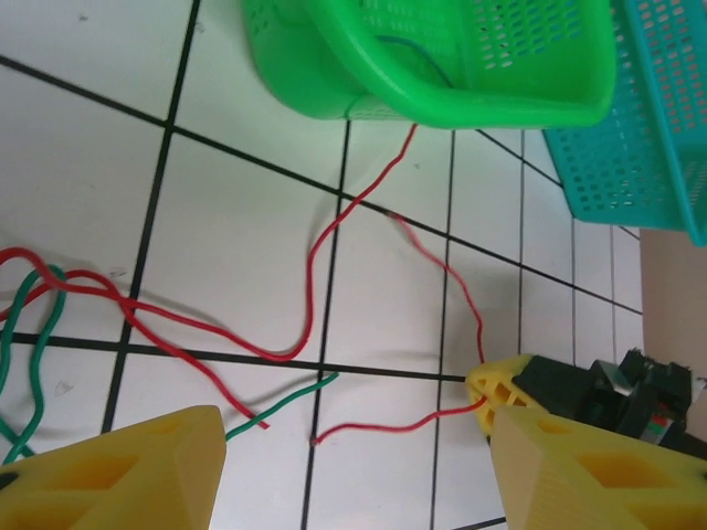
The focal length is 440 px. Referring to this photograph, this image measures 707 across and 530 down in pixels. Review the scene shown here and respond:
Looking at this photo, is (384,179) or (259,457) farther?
(384,179)

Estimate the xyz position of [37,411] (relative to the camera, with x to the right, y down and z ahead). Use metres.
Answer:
(-0.113, 0.052, 0.156)

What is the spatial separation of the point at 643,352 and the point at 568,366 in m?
0.386

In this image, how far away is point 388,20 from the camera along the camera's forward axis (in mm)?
297

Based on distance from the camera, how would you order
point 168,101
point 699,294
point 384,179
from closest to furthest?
1. point 168,101
2. point 384,179
3. point 699,294

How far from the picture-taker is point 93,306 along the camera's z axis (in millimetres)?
172

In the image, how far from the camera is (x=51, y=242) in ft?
0.542

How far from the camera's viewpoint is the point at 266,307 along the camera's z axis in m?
0.221

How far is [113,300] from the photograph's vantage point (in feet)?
0.579

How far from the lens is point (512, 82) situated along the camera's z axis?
32.3 cm

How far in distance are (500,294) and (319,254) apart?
0.179 m

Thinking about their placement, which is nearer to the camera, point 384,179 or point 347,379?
point 347,379

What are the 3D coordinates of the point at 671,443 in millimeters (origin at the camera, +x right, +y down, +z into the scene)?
(142, 78, 192)

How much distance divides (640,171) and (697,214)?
0.296ft

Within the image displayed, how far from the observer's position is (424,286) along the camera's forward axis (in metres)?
0.297

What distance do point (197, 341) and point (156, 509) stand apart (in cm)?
13.6

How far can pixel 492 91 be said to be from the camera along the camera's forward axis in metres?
0.332
